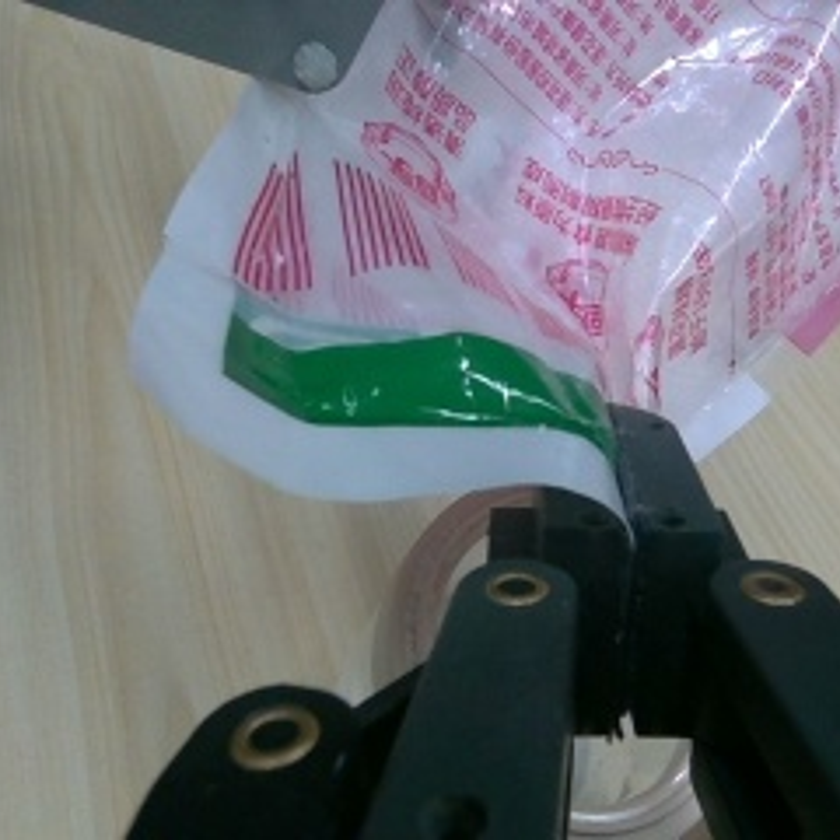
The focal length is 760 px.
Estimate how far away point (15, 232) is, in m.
0.265
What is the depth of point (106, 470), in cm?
23.3
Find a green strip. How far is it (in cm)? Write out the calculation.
Position in the image: (442, 379)
Opposite edges: (415, 423), (425, 336)
Size in the image = √((425 − 415)² + (423 − 336)²) = 88 px
Real size ≈ 1.1 cm
Distance from the camera = focal length × real size / size in the image = 760 × 1.1 / 88 = 9.5 cm
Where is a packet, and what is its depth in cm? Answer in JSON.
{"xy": [596, 194], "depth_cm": 15.4}
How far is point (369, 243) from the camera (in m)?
0.113
